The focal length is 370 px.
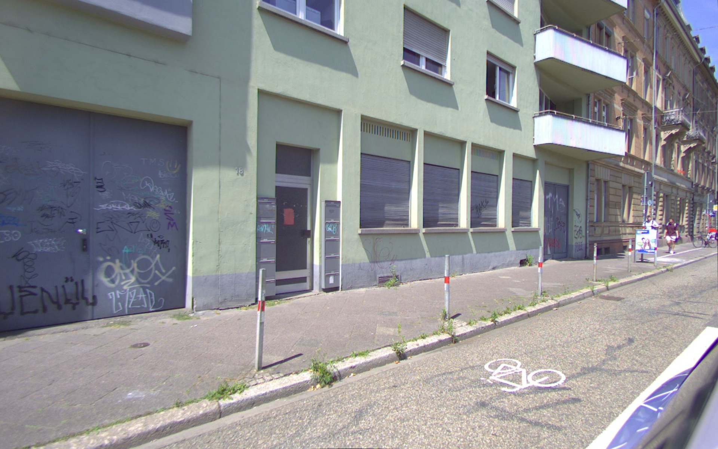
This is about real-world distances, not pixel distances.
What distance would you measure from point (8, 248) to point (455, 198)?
29.6ft

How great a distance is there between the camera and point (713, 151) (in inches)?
1414

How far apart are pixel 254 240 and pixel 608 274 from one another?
9.65 m

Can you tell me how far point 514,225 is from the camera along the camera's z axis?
12.1m

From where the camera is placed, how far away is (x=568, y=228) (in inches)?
584

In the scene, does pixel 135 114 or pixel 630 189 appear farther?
pixel 630 189

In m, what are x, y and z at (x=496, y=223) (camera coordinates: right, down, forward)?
(4.40, 0.10, 11.48)

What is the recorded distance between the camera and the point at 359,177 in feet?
25.2

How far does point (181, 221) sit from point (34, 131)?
2.05 meters

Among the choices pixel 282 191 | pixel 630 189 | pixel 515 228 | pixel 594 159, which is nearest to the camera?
pixel 282 191

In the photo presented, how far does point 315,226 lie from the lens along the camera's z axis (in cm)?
739

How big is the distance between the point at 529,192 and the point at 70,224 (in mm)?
12698

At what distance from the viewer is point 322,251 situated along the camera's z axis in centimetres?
728

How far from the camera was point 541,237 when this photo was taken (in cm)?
1296

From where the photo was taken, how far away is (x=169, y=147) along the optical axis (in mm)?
5658

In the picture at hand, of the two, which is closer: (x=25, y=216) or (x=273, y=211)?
(x=25, y=216)

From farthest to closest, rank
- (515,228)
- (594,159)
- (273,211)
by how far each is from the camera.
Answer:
(594,159)
(515,228)
(273,211)

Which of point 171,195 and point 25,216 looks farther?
point 171,195

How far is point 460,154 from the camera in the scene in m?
10.2

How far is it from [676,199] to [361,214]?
2858 cm

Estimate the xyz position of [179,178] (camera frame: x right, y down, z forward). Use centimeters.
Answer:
(-271, -62, 576)

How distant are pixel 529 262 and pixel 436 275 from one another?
4.90 meters

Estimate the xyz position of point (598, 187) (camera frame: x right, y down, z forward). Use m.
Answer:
(11.17, -1.44, 16.98)
